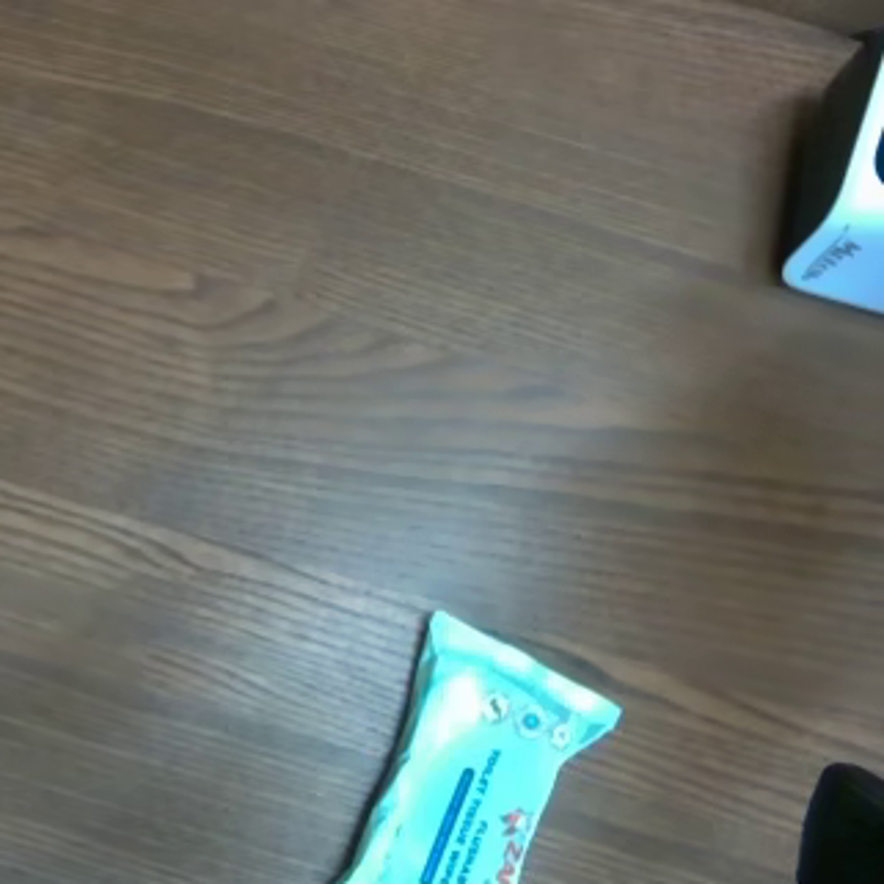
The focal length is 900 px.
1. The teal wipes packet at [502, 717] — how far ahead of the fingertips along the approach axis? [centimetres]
22.4
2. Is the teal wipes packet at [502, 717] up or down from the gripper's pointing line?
down
